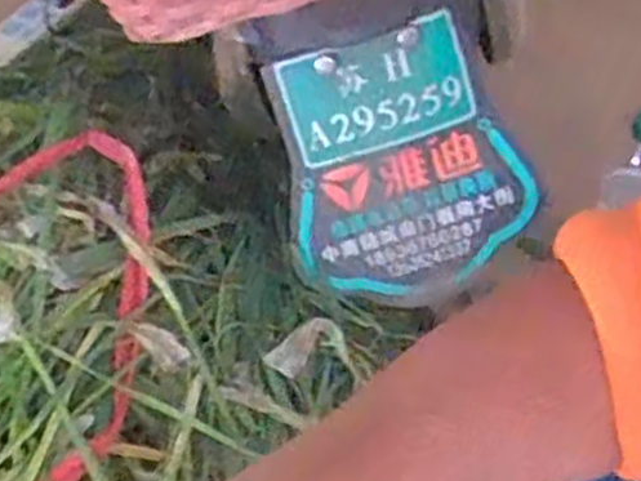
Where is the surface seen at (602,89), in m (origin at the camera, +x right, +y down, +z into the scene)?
(0.307, -0.163, 1.053)

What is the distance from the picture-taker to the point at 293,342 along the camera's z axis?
0.84m

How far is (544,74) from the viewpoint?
1007mm

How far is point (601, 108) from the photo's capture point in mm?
1080

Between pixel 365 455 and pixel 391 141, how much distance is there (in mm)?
552

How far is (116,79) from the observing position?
1.14 m

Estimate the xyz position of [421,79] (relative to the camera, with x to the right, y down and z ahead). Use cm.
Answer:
(8.0, -12.8, 77.6)

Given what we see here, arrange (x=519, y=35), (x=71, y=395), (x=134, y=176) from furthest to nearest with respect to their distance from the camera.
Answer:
(x=519, y=35)
(x=134, y=176)
(x=71, y=395)

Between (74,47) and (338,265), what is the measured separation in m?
0.51

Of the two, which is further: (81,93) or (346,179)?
(81,93)

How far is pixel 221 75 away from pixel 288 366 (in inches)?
11.76

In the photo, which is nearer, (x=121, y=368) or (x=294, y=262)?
(x=121, y=368)

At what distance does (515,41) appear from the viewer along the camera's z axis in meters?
0.93

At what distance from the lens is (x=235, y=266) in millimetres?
845

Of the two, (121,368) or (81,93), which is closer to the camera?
(121,368)

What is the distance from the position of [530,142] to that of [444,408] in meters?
0.88

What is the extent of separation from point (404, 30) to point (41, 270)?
33.3 centimetres

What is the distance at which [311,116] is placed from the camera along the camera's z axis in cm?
80.5

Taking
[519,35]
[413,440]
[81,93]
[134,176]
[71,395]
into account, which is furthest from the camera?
[81,93]

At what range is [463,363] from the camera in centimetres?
31.0

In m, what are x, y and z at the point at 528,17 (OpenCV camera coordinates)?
(0.190, -0.204, 0.892)

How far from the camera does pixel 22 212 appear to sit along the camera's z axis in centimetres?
76.1

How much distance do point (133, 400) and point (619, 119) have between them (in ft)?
2.16
